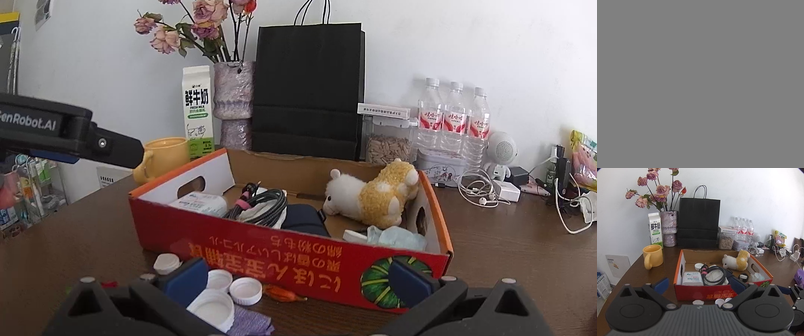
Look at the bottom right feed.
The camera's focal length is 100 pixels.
please estimate depth for the milk carton at (655, 229)
Reply in plain English.
Answer: The milk carton at (655, 229) is at a depth of 20.5 inches.
What's the camera's distance to pixel (680, 217)? Reply in plain English.
Answer: The depth at pixel (680, 217) is 21.9 inches.
Pixel (712, 300) and pixel (709, 275): which is further from the camera? Reply in plain English.
Answer: As for pixel (712, 300) and pixel (709, 275), the farther away is pixel (709, 275).
camera to pixel (705, 197) distance pls
Reply in plain English.
Answer: The depth of pixel (705, 197) is 21.6 inches.
what is distance of pixel (642, 201) to the camera
Reply in plain English.
Answer: The distance between the lens and pixel (642, 201) is 15.2 inches.
distance from the milk carton at (655, 229) to pixel (705, 197)? Reply in plain English.
Answer: The real-world distance between the milk carton at (655, 229) and pixel (705, 197) is approximately 14.7 inches.
What's the range from the camera to pixel (744, 260)? Reply in plain English.
Answer: Measured from the camera, pixel (744, 260) is 15.3 inches away.
